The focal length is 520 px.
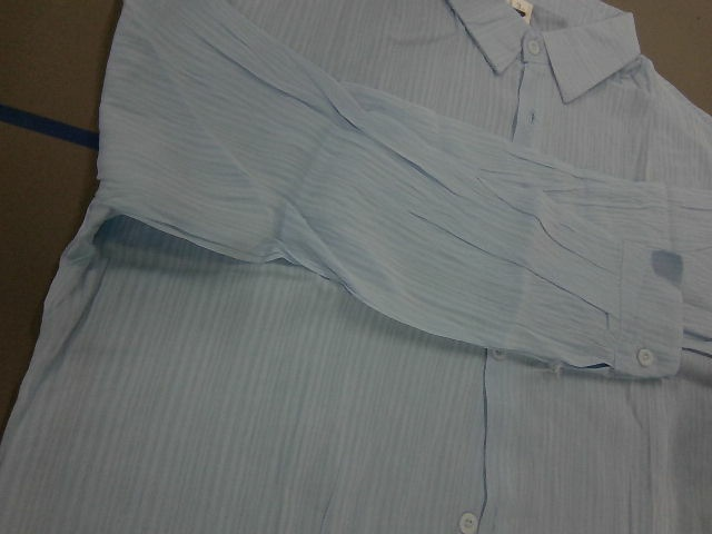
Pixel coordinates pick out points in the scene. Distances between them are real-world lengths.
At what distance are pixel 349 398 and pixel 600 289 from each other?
0.210 metres

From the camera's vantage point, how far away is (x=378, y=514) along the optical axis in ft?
0.981

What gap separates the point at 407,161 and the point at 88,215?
0.204 meters

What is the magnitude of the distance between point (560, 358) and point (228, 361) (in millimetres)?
226

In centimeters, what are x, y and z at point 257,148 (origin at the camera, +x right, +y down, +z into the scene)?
(-6.3, -7.8, 33.1)

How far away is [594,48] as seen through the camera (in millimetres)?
446

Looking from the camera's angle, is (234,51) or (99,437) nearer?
(99,437)

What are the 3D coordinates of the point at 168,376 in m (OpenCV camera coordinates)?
(-0.102, 0.058, 0.282)

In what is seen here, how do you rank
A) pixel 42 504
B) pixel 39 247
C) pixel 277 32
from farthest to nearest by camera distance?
pixel 277 32
pixel 39 247
pixel 42 504

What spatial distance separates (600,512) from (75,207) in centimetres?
38.0

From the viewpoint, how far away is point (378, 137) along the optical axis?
359 mm

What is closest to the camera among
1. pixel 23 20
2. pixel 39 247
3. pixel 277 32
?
pixel 39 247

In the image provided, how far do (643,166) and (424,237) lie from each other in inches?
8.82

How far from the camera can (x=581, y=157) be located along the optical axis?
41.8cm

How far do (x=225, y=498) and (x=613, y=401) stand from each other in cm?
27.3

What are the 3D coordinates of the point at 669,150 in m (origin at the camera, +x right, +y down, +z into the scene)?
(0.273, -0.104, 0.451)

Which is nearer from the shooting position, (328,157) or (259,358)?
(259,358)

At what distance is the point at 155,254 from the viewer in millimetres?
295

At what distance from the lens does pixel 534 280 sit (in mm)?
370

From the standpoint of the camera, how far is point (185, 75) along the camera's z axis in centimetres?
32.7

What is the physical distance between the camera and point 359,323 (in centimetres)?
32.3

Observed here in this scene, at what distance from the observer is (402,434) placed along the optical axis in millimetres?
315

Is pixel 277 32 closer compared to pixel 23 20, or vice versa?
pixel 23 20
